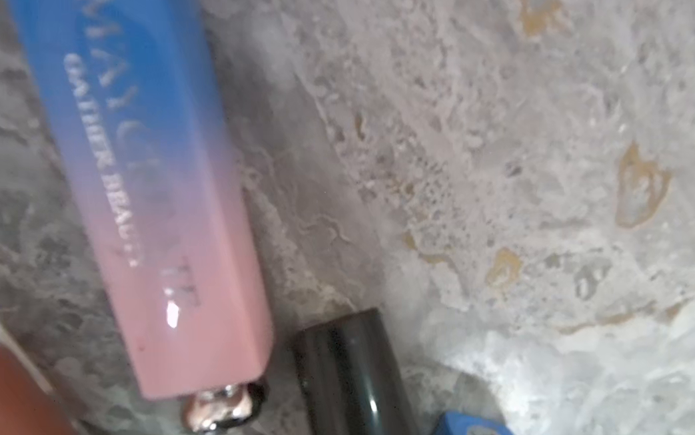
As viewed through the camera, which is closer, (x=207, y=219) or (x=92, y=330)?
(x=207, y=219)

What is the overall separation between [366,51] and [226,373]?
56mm

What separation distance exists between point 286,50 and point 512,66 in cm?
4.0

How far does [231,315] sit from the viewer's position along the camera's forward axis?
73mm

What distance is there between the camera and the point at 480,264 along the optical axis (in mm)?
91

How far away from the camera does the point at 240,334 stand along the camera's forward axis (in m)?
0.073

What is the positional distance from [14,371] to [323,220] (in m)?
0.059

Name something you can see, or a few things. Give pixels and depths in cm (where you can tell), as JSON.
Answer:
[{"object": "blue-to-pink tube", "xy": [142, 150], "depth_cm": 6.8}, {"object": "black lipstick", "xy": [358, 398]}]

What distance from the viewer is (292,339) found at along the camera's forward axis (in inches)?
3.65

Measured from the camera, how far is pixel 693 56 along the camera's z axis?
3.30 inches

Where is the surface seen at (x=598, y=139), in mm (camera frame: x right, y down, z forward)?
(51, -14, 87)

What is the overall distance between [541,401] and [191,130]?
0.090 meters

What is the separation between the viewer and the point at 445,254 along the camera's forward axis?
0.090 metres

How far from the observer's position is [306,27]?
82 millimetres

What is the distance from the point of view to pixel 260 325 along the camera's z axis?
78 millimetres

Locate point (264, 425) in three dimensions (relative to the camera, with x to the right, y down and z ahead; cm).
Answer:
(-1.8, 4.3, 9.7)

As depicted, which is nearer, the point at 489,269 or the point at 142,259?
the point at 142,259
